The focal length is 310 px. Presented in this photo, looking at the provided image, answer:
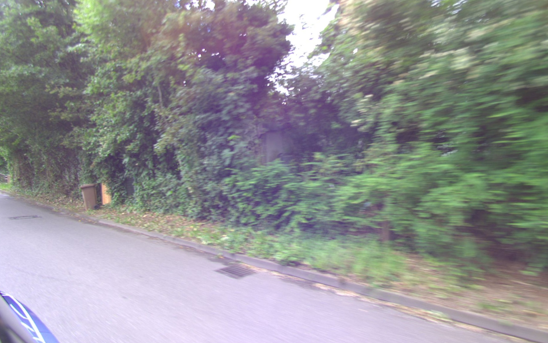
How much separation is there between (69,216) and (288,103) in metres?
8.23

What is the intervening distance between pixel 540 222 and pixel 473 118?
4.31ft

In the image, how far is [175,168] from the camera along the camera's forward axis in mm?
8895

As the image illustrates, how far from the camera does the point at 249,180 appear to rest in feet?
18.6

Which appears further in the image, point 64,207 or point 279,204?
point 64,207

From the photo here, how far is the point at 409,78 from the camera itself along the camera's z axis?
3.65 metres

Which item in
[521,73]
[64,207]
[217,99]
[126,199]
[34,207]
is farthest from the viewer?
[34,207]

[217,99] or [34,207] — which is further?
[34,207]

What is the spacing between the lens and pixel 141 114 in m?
7.82

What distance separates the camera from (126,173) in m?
9.45

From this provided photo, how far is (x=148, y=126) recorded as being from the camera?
8554mm

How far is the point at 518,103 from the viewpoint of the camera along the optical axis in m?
3.11

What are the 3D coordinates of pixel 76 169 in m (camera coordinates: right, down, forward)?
(-8.66, -0.11, 13.46)

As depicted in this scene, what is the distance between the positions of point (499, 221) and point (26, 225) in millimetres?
10922

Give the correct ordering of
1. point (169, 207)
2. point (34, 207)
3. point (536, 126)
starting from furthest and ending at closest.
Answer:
point (34, 207) → point (169, 207) → point (536, 126)

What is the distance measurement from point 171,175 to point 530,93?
7.74 m

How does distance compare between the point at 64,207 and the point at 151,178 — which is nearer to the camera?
the point at 151,178

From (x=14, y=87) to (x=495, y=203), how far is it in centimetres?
1256

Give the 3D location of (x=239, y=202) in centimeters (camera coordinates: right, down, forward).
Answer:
(-68, 60, 615)

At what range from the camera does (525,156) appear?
10.6ft

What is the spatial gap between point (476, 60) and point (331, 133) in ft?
13.7

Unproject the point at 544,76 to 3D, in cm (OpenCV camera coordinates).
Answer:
(244, -84, 276)

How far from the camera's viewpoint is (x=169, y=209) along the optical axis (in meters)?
8.32
